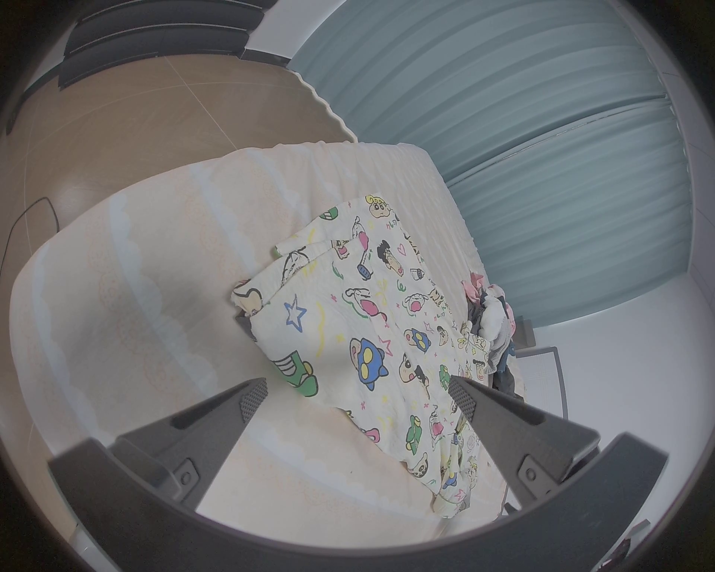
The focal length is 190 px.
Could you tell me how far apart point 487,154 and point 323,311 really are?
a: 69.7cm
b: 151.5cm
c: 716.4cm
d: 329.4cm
b
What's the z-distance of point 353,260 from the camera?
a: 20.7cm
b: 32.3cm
a
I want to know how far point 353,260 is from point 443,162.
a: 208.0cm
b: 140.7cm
b
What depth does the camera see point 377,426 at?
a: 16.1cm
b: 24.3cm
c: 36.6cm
a
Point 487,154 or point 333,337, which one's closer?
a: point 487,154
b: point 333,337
b
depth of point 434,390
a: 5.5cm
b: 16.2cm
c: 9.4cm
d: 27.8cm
d
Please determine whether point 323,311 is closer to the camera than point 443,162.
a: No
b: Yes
b
